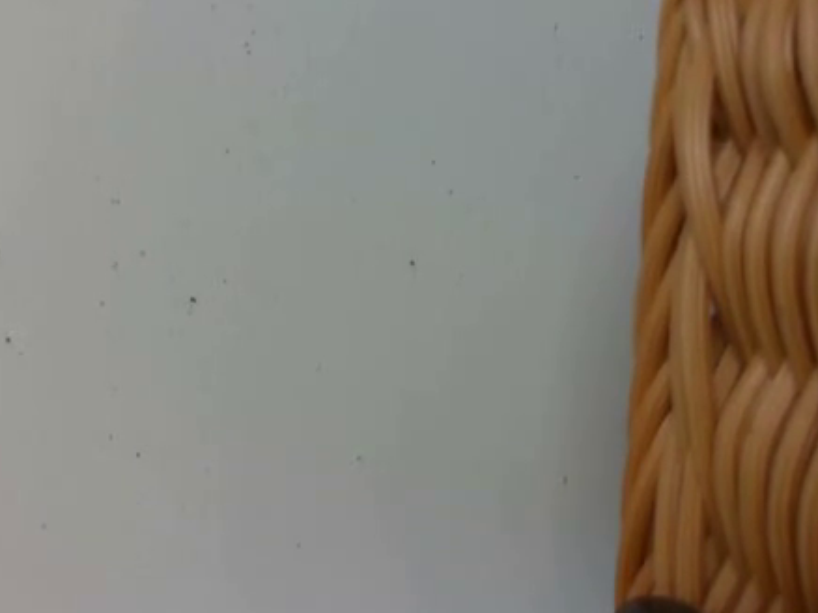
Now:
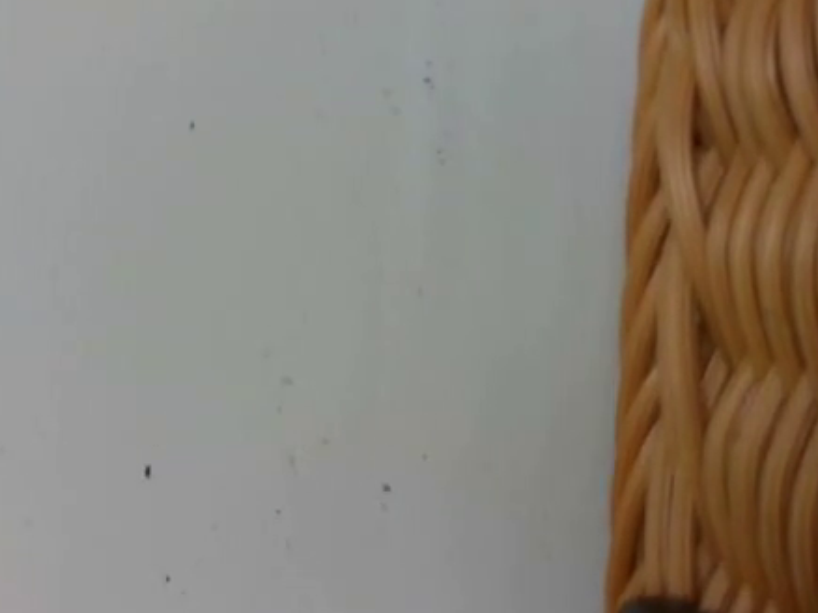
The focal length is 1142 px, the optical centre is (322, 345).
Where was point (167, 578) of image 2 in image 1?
[7, 346]
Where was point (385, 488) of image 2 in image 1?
[190, 300]
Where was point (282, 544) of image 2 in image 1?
[104, 334]
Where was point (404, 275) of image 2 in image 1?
[212, 135]
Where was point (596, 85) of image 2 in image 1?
[370, 9]
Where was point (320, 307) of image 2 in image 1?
[143, 150]
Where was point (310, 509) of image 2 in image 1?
[128, 308]
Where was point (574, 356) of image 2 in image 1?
[346, 215]
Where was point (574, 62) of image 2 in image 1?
out of view
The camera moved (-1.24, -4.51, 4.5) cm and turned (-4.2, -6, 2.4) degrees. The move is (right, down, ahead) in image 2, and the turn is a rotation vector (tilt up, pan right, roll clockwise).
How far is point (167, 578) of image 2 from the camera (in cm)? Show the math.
Match in image 1: (7, 346)
Lens distortion: small
With the camera's turn undone = (7, 346) rotated by (4.2, 6, -2.4) degrees = (131, 273)
Disparity in y = 273 - 578 = -305 px
Pixels from centre = 273 - 345 = -72 px
Depth = (focal length * move down - pixels from centre * move ahead) / disparity = (1142 * (-4.51) - (-72) * 4.5) / (-305) = (-5150.42 - (-324)) / (-305) = -4826.42 / (-305) = 15.8 cm
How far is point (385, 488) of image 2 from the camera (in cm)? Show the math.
Match in image 1: (190, 300)
Lens distortion: small
With the camera's turn undone = (190, 300) rotated by (4.2, 6, -2.4) degrees = (306, 219)
Disparity in y = 219 - 488 = -269 px
Pixels from centre = 219 - 345 = -126 px
Depth = (focal length * move down - pixels from centre * move ahead) / disparity = (1142 * (-4.51) - (-126) * 4.5) / (-269) = (-5150.42 - (-567)) / (-269) = -4583.42 / (-269) = 17.0 cm
